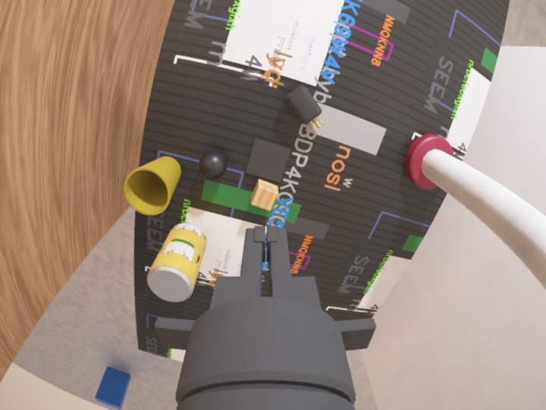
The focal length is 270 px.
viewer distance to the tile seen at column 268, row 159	0.390 metres.
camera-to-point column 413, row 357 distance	0.582 metres.
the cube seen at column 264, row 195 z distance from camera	0.385 metres.
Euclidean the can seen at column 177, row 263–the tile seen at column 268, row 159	0.191 metres.
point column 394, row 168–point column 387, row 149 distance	0.035 metres.
